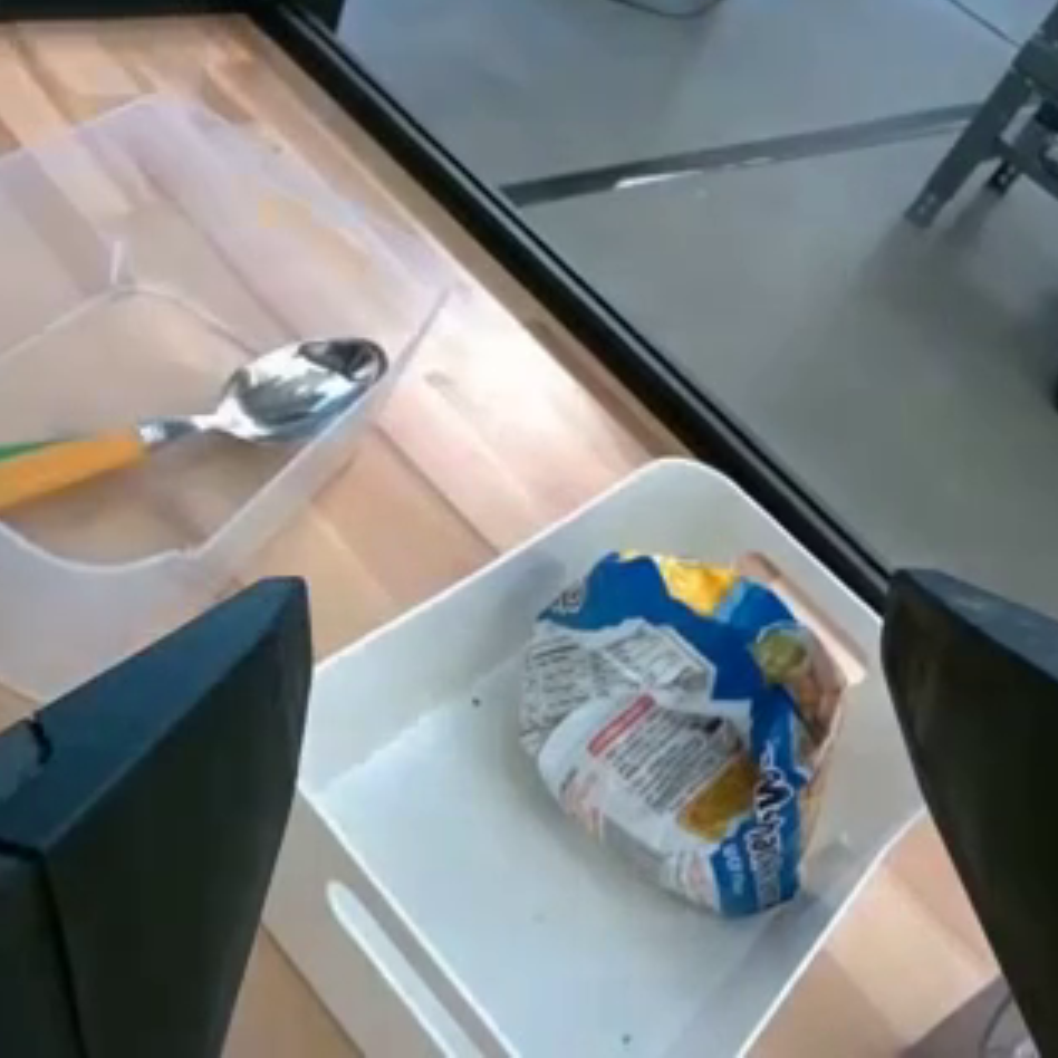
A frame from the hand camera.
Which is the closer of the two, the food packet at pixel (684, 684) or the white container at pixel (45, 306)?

food packet

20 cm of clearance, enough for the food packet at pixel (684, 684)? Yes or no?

yes

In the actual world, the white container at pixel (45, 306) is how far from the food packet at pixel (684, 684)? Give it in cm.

28.3

